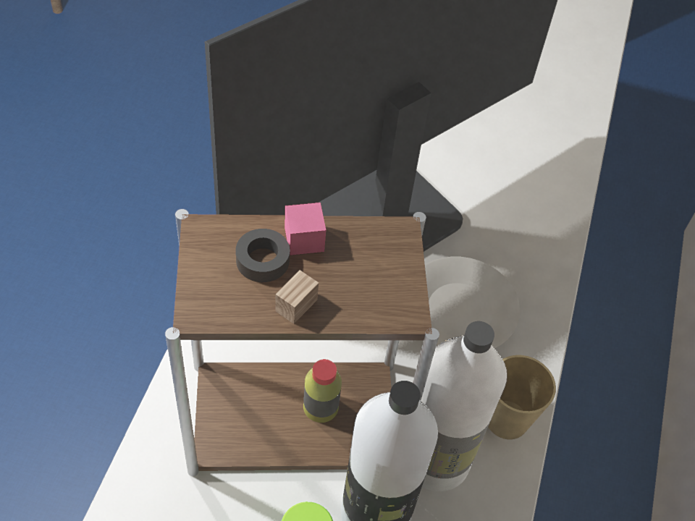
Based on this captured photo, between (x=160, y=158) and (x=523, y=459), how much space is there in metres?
1.473

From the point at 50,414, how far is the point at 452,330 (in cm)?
102.5

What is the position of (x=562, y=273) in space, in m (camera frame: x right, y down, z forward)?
(0.323, 0.019, 1.429)

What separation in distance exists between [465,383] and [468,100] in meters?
0.513

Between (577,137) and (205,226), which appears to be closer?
(205,226)

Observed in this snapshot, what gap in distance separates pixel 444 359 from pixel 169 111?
1688mm

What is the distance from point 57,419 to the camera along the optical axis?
1.982 meters

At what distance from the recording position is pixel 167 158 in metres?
2.429

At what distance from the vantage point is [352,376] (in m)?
1.285

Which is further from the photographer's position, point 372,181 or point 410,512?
point 372,181

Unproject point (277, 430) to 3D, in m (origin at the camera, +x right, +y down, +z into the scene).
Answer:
(-0.090, 0.220, 1.230)

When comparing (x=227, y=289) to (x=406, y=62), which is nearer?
(x=227, y=289)

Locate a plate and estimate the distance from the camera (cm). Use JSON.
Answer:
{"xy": [470, 298], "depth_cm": 138.5}

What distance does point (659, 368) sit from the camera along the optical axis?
215.8 cm

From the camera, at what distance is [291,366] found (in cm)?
128.7

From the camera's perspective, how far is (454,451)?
111.5cm

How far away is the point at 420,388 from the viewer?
1036 millimetres

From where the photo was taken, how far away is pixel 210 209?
2.340m
